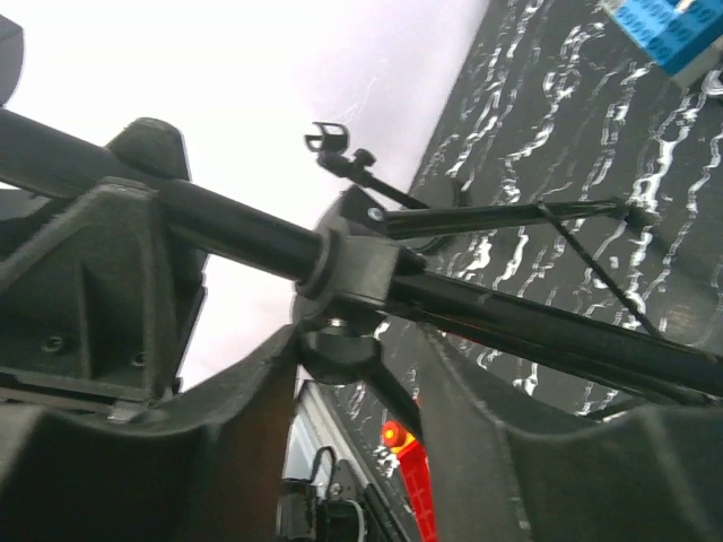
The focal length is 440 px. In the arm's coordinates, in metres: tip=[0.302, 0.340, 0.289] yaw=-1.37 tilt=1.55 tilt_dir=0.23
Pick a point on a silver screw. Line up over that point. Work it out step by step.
Silver screw: pixel (375, 213)
Going straight down, the gripper lands at: (357, 334)
Gap right in the image ≈ 0.015 m
Gap up in the image ≈ 0.043 m
Image right, in the arm's axes = (cos(yaw), sin(yaw)) = (cos(-1.37), sin(-1.37)) = (0.199, -0.980)
Image up, in the arm's axes = (-sin(yaw), cos(yaw)) = (0.980, 0.199)
Move = gap right × image right + gap up × image up = 0.015 × (0.199, -0.980) + 0.043 × (0.980, 0.199) = (0.045, -0.006) m
Goal = tip + move = (0.302, 0.340) + (0.045, -0.006) = (0.347, 0.334) m
Distance to move = √(0.045² + (-0.006)²) = 0.045 m
Lined up before the move (within 0.02 m)? 0.045 ≥ 0.02, so no
